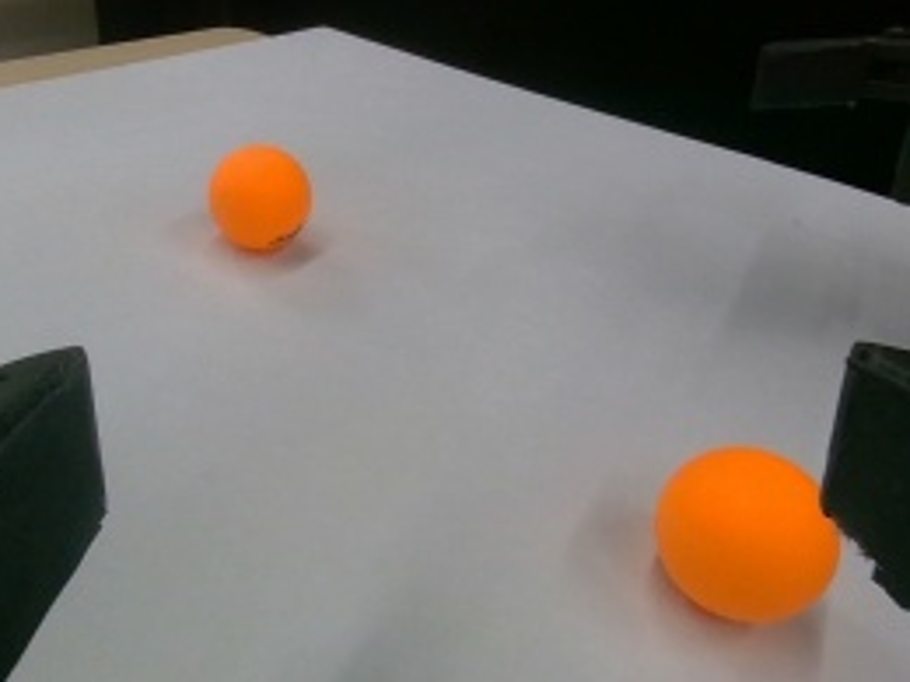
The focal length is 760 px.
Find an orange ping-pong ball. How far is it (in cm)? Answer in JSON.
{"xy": [747, 536], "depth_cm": 16.6}
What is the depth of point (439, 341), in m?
0.269
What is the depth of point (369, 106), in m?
0.465
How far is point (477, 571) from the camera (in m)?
0.188
